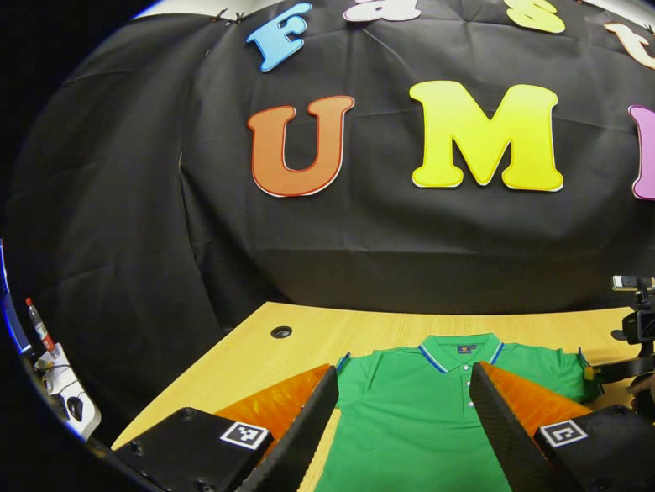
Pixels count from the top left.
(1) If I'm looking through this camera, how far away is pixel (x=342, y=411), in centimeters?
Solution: Pixel (x=342, y=411) sits 34.4 cm from the camera.
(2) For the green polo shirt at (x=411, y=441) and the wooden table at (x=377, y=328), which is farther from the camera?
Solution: For the green polo shirt at (x=411, y=441) versus the wooden table at (x=377, y=328), the deeper object is the wooden table.
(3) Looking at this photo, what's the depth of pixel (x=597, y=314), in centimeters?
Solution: The depth at pixel (x=597, y=314) is 38.3 cm.
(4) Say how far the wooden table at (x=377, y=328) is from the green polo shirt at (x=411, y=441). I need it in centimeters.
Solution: A string stretched from the wooden table at (x=377, y=328) to the green polo shirt at (x=411, y=441) would measure 35.0 cm.
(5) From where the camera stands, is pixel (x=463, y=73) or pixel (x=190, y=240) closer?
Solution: Depth-wise, of pixel (x=463, y=73) and pixel (x=190, y=240), the nearer is pixel (x=463, y=73).
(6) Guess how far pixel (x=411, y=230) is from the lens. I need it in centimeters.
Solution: Pixel (x=411, y=230) has a depth from the camera of 58.7 cm.
